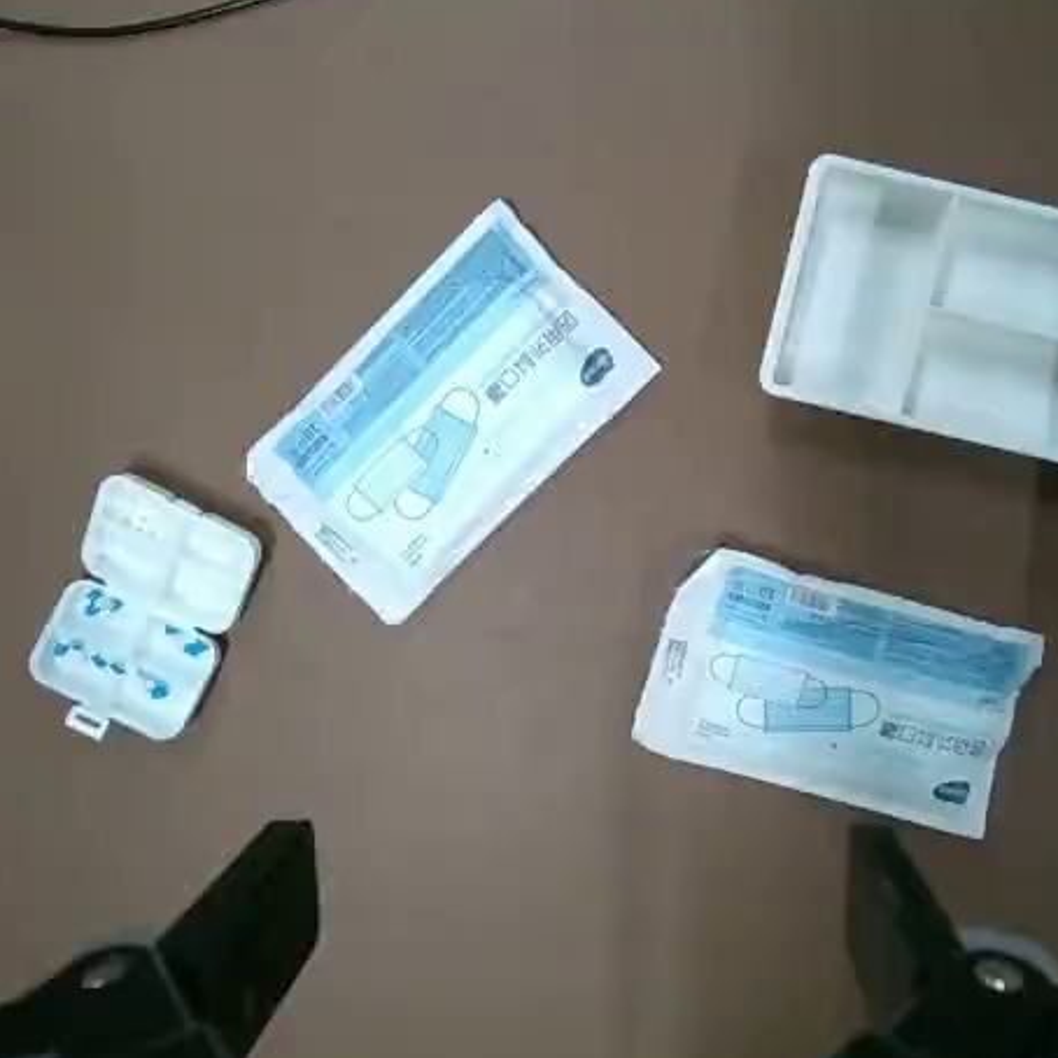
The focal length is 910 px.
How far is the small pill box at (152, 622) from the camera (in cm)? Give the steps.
True size: about 11.0 cm
Endpoints: (66, 587), (219, 650)
Apparent size = sqrt((219 - 66)^2 + (650 - 587)^2) = 165 px
Depth = focal length * true size / apparent size = 910 * 11.0 / 165 = 60.7 cm
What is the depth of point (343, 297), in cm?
57.8
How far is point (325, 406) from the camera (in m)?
0.58
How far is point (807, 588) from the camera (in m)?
0.58
